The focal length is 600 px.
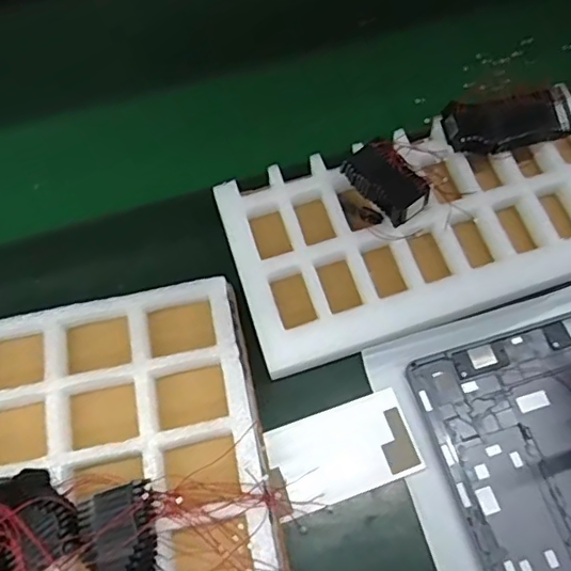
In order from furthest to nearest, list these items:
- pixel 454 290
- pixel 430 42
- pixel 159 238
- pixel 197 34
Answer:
pixel 197 34 > pixel 430 42 > pixel 159 238 > pixel 454 290

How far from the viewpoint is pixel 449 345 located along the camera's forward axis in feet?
1.360

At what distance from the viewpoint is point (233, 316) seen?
42.7cm

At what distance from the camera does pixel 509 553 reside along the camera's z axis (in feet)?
1.204

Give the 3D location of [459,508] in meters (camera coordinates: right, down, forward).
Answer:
(0.109, 0.139, 0.377)

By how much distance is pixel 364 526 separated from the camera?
1.239ft

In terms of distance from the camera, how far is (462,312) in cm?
42.1

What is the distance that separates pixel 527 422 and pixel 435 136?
0.227 metres

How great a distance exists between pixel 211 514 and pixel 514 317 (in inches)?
9.62

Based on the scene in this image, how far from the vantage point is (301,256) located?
1.418 feet

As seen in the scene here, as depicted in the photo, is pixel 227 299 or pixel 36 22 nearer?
pixel 227 299

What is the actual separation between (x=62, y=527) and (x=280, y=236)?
0.243 m

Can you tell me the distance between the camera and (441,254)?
0.445m

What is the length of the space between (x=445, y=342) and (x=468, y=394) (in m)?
0.038

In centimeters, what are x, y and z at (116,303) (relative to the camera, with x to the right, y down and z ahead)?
(-11.7, 1.2, 41.9)

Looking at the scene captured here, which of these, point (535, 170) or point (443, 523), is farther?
point (535, 170)

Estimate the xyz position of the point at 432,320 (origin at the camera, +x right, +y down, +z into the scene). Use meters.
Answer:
(0.103, 0.024, 0.417)

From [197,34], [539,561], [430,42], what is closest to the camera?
[539,561]

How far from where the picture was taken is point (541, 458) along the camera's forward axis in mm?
386

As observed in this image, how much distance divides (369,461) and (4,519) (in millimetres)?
218

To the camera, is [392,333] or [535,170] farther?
[535,170]

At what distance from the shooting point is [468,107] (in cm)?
44.4

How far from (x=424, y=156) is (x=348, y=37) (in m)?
0.209
